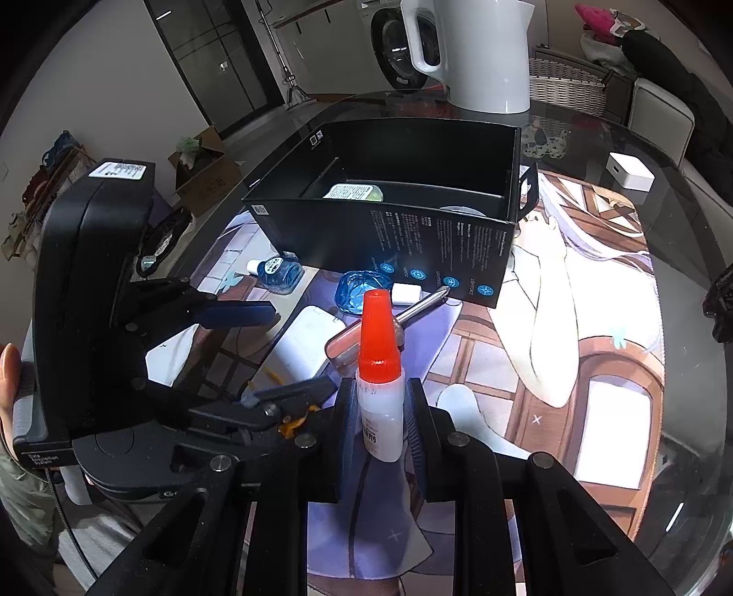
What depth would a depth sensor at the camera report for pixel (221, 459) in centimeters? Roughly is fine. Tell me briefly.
The camera sees pixel (221, 459) at a depth of 6 cm.
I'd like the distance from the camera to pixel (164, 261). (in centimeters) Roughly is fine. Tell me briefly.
The estimated depth of pixel (164, 261) from the camera is 60 cm.
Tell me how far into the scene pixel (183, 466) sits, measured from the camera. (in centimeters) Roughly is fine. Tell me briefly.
From where the picture was taken, pixel (183, 466) is about 7 cm away.
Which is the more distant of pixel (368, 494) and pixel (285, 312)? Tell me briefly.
Between pixel (368, 494) and pixel (285, 312), the greater distance from the camera belongs to pixel (285, 312).
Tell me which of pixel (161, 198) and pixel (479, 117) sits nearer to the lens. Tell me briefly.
Of pixel (161, 198) and pixel (479, 117), nearest the camera position is pixel (479, 117).
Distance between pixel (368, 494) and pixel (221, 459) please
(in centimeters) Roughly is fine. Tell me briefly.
Pixel (368, 494) and pixel (221, 459) are 10 cm apart.
